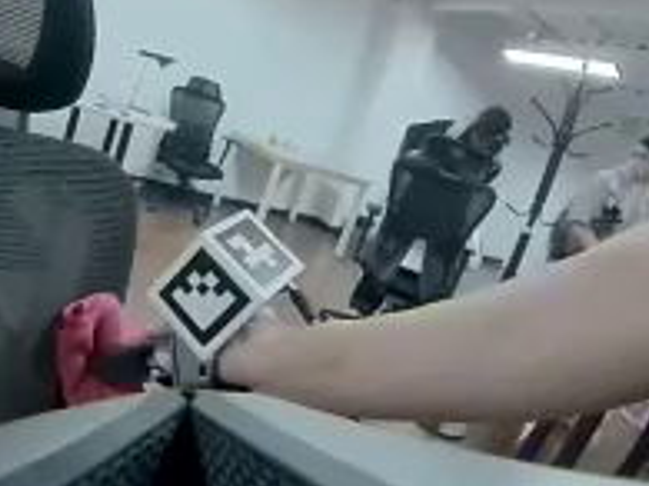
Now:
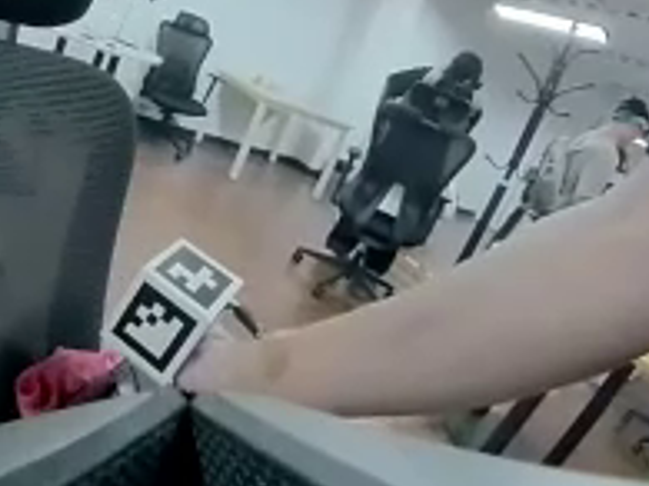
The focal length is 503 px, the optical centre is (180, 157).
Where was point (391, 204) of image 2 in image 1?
[414, 260]
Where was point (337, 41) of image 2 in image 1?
[349, 97]
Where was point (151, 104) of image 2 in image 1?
[167, 170]
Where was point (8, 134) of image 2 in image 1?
[5, 223]
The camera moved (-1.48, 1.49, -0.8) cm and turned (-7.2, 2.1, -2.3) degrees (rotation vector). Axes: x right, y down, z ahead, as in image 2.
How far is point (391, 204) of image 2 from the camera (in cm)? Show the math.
Match in image 1: (414, 260)
Lens distortion: too large to triangulate
Estimated depth ≈ 228.2 cm
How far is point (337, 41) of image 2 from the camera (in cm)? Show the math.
Match in image 1: (349, 97)
Lens distortion: small
Corrected for the turn = (349, 97) rotated by (7.2, -2.1, 2.3) degrees = (336, 39)
Parallax in y = 39 - 41 = -2 px, too small to triangulate
Estimated depth ≈ 442.4 cm
